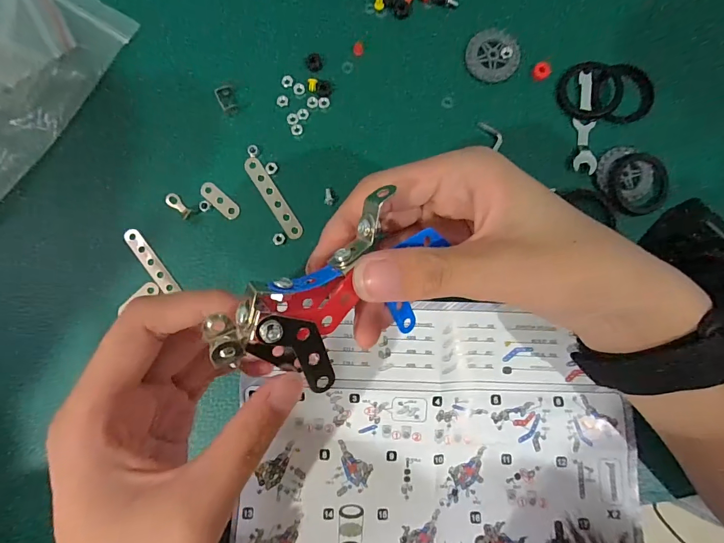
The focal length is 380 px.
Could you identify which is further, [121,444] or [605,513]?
[605,513]

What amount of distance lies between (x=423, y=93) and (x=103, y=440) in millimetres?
242

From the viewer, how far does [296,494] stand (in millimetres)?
221

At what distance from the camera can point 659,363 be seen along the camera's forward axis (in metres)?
0.163

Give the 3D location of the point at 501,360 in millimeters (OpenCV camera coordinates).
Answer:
(82, 53, 226)

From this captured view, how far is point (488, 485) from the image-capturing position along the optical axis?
225 millimetres

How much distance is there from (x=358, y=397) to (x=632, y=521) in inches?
6.63

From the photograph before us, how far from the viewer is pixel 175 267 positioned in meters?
0.238

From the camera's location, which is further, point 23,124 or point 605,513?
point 23,124

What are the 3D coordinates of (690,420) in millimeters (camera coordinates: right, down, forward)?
(156, 71, 182)

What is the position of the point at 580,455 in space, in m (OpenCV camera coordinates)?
(0.128, 0.107, 0.223)

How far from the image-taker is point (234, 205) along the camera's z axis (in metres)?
0.241

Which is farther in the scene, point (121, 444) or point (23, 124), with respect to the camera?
point (23, 124)

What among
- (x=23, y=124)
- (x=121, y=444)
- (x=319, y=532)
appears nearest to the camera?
(x=121, y=444)

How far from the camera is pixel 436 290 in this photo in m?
0.129

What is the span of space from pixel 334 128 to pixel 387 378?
0.158 meters

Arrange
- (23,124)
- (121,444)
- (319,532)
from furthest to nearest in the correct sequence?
(23,124)
(319,532)
(121,444)

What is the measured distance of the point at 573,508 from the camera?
220 millimetres

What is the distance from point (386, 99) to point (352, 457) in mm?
221

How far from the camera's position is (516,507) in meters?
0.222

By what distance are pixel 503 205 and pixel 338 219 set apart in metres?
0.061

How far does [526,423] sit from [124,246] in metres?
0.267

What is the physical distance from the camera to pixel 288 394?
14.4 cm
